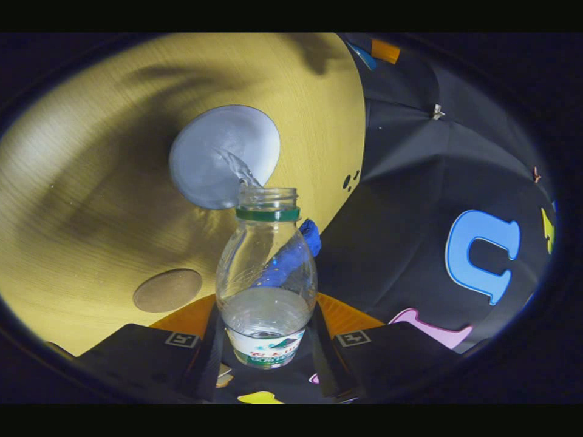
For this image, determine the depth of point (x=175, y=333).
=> The camera is 0.065 metres from point (x=175, y=333).
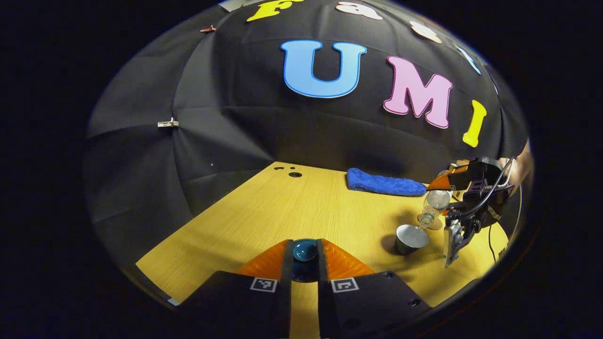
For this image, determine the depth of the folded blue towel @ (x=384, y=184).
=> The camera is 0.543 metres from the folded blue towel @ (x=384, y=184).
